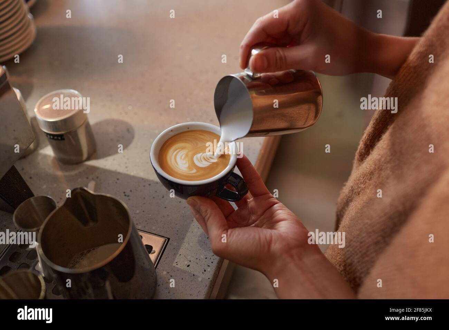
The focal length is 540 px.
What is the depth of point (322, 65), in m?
0.66
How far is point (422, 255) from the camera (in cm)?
48.0
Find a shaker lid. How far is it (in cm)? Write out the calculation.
Pixel: (60, 111)
Endpoints: (36, 118), (85, 104)
Apparent span = √((85 - 36)² + (118 - 104)²) = 51 px
Real span ≈ 6.8 cm
Depth = focal length × real span / apparent span = 540 × 6.8 / 51 = 72.0 cm
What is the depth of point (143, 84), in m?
0.91
